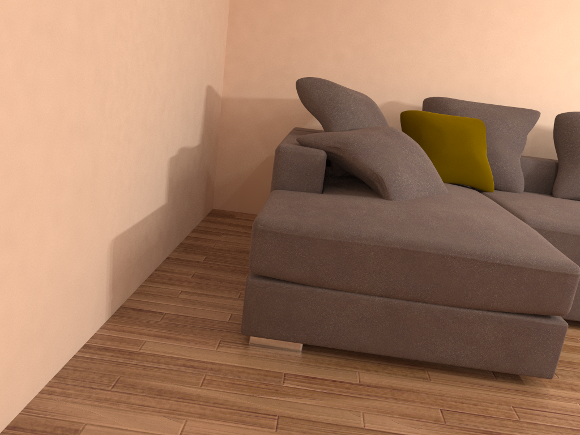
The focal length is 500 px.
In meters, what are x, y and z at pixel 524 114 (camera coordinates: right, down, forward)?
(1.58, -0.70, 3.39)

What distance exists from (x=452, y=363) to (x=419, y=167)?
1022 millimetres

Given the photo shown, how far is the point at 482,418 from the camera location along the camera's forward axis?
1783 millimetres

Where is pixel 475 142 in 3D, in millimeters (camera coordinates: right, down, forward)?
(1172, -474, 3173)

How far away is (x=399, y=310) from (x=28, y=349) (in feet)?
4.27

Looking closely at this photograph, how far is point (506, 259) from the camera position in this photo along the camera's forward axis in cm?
189

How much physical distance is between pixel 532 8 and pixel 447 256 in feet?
8.47

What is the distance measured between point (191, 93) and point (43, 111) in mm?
1606

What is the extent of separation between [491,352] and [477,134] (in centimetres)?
167

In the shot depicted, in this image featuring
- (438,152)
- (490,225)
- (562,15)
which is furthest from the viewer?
(562,15)

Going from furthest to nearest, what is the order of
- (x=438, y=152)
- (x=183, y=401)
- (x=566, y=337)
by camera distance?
(x=438, y=152) → (x=566, y=337) → (x=183, y=401)

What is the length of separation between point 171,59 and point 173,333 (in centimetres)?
137

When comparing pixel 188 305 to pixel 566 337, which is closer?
pixel 188 305

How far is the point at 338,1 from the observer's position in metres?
3.64

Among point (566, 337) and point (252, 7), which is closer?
point (566, 337)

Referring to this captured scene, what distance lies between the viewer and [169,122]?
2645 millimetres

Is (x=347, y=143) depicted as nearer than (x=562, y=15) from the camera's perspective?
Yes

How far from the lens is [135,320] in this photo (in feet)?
7.11

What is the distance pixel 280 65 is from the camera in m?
3.78

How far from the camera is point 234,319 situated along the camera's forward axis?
2290 mm

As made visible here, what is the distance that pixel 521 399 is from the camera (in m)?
1.93

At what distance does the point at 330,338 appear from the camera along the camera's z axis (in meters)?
2.02

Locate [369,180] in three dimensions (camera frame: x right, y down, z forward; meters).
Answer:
(0.39, -0.18, 2.50)
